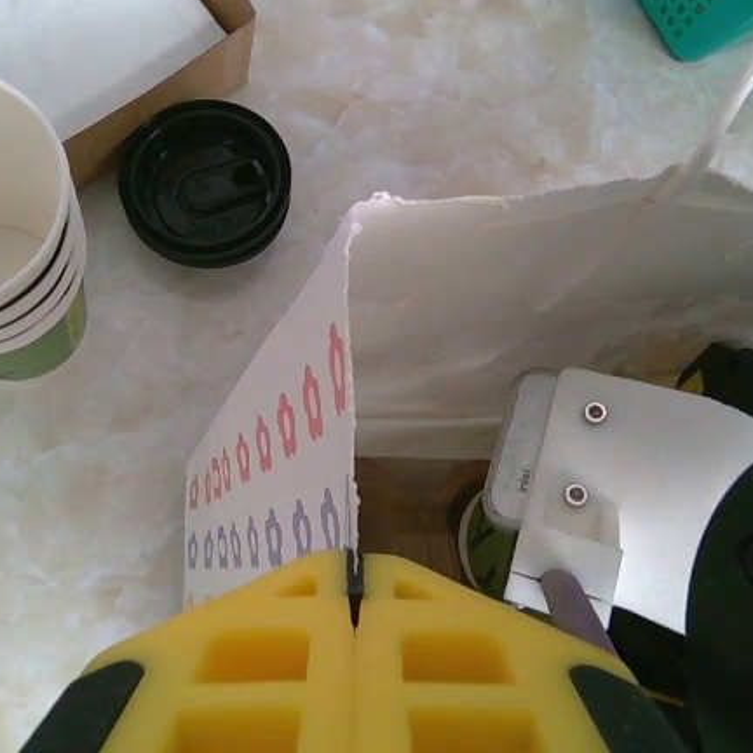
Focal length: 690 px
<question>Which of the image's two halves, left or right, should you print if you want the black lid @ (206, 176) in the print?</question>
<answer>Left.</answer>
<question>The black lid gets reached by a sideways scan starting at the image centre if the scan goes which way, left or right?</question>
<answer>Left.</answer>
